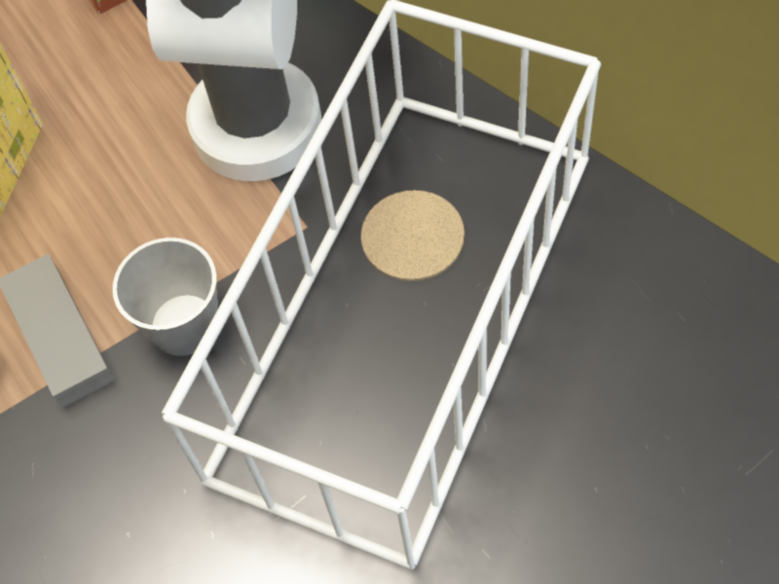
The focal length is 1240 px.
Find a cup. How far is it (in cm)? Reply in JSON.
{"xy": [168, 293], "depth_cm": 106.8}
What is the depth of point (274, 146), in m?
1.106
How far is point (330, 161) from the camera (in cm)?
113.7
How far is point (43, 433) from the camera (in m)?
1.027
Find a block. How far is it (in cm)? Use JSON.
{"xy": [55, 331], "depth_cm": 104.3}
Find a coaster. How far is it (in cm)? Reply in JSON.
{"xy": [412, 236], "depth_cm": 108.8}
